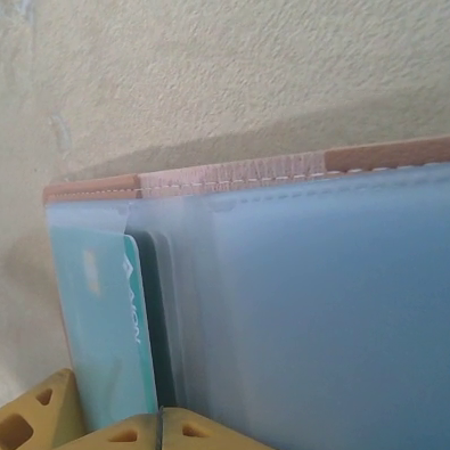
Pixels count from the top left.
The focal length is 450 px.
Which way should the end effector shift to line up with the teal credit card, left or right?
Left.
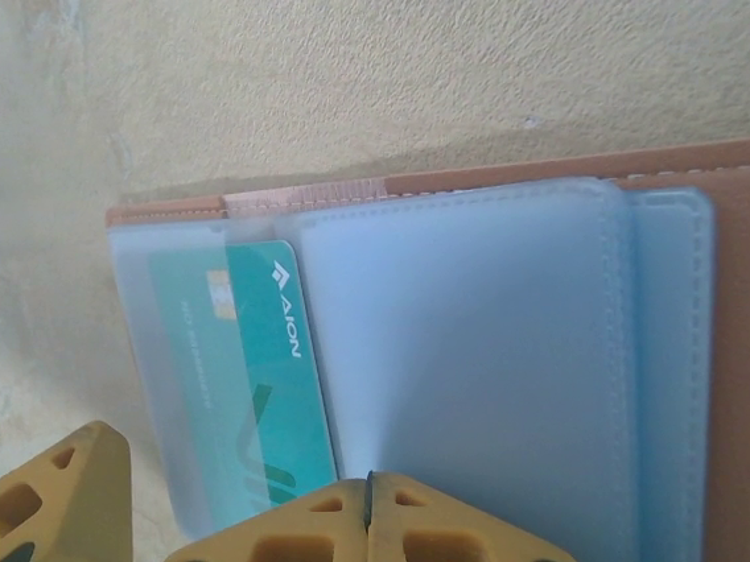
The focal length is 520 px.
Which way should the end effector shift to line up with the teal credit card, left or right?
Left.
